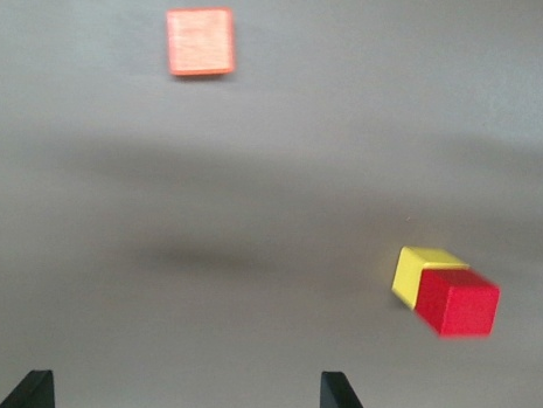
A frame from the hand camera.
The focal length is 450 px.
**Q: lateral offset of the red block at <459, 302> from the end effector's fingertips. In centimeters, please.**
Right 22.3 cm

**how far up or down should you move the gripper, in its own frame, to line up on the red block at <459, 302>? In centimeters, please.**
Down 3.8 cm

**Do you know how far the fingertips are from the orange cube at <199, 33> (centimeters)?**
28.0 cm

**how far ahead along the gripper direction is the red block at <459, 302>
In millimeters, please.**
229 mm

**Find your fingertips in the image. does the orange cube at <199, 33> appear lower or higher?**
Higher

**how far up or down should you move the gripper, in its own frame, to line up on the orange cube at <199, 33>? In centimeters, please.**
Up 18.5 cm

